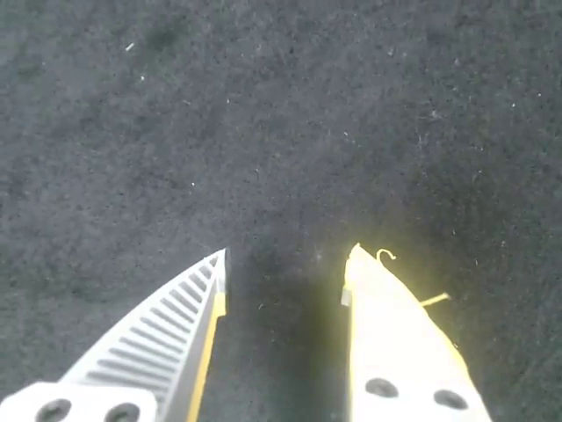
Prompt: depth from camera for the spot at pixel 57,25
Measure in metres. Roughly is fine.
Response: ~0.13 metres

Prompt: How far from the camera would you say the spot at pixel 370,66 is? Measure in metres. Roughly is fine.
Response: ~0.14 metres

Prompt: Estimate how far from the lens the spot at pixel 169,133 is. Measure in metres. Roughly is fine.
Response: ~0.13 metres

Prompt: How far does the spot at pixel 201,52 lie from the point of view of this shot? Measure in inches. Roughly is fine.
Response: ~5 inches

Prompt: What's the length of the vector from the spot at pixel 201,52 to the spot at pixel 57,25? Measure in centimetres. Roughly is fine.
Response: ~5 centimetres

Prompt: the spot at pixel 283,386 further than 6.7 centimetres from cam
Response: yes

